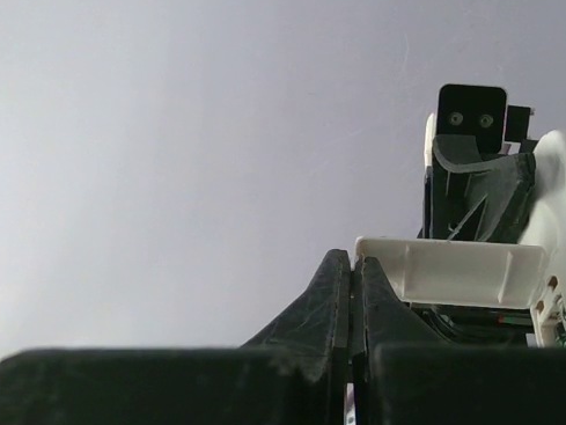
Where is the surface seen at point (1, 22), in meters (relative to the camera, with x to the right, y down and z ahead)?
(-0.370, -0.254, 0.732)

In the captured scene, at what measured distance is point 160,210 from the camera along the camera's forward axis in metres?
0.736

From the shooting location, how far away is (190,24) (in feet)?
2.316

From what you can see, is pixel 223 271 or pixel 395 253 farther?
pixel 223 271

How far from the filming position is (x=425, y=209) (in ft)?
0.843

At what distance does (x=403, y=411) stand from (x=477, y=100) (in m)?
0.285

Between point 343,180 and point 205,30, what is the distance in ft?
0.907

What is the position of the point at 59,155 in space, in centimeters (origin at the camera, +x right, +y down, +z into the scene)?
(-30.1, -7.8, 74.2)

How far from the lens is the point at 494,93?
28.1 cm

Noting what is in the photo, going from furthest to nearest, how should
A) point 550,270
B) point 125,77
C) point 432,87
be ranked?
point 125,77 > point 432,87 > point 550,270

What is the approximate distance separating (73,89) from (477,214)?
66.9 centimetres

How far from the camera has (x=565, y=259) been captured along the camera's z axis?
0.132 metres

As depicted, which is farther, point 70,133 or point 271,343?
point 70,133

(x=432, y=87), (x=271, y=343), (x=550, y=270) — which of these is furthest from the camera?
(x=432, y=87)

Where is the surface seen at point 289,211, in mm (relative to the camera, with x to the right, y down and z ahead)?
(13, -2, 717)

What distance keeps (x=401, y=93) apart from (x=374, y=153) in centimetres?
9.2

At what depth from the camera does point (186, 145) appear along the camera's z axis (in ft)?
2.371

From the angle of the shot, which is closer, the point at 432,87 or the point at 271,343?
the point at 271,343

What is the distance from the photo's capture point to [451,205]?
9.17 inches

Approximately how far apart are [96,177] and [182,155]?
0.122 meters

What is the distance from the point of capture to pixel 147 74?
2.357 ft

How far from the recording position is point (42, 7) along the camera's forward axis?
0.724 metres

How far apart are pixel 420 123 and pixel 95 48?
1.493 ft
